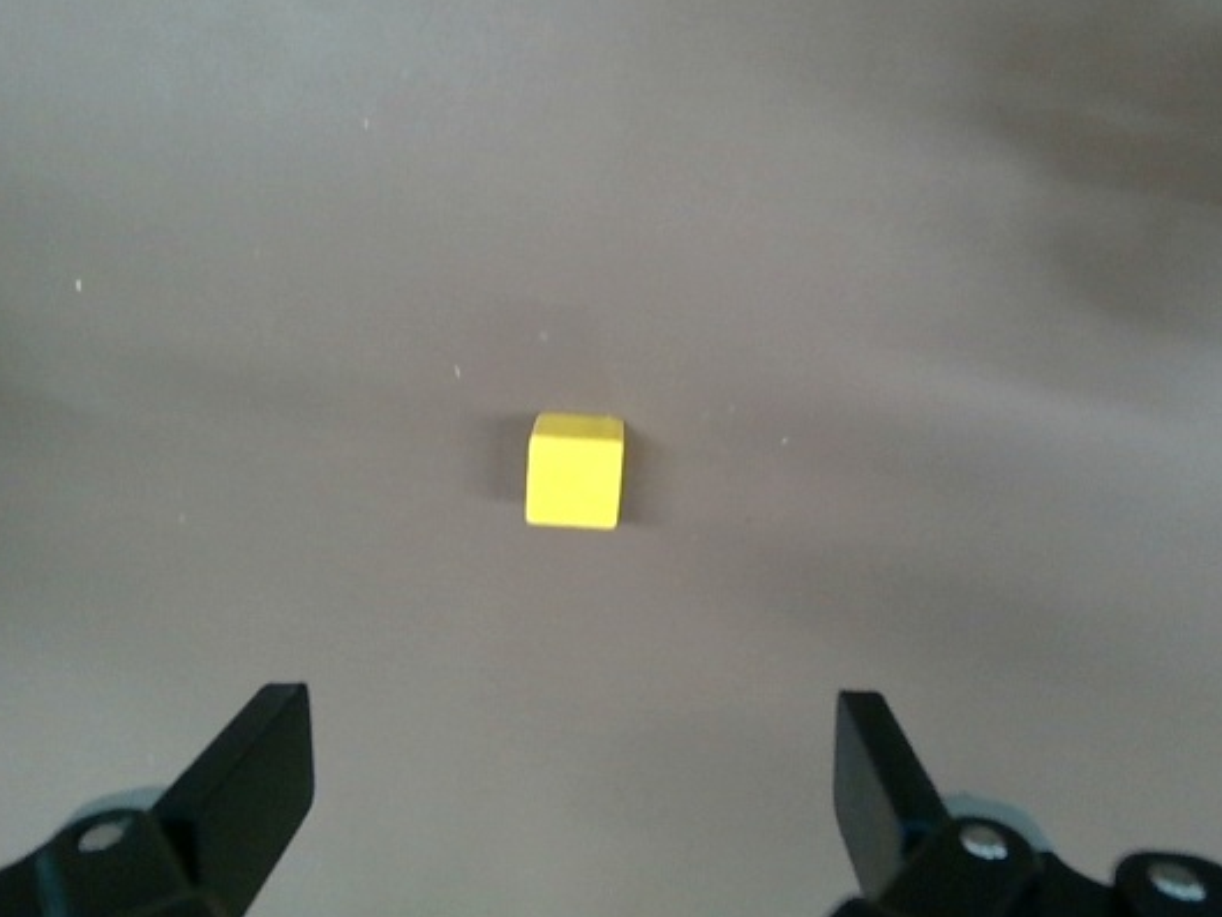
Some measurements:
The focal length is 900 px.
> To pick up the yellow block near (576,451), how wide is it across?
Just about 4.9 centimeters.
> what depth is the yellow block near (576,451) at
Its depth is about 47.3 centimeters.
